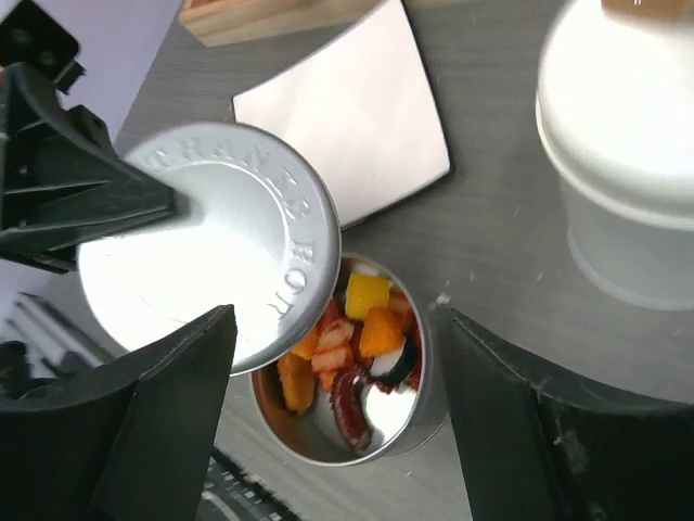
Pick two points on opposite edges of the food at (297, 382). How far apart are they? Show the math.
Physical size: about 2.4 cm
Endpoints: (282, 386), (313, 379)
Apparent size = sqrt((313 - 282)^2 + (386 - 379)^2) = 32 px
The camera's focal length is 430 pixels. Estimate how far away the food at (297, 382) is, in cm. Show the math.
Distance from the camera = focal length * physical size / apparent size = 430 * 2.4 / 32 = 32.2 cm
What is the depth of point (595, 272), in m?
0.26
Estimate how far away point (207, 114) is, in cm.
54.6
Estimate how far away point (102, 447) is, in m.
0.07
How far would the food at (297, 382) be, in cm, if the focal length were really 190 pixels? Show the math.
Distance from the camera = focal length * physical size / apparent size = 190 * 2.4 / 32 = 14.2 cm
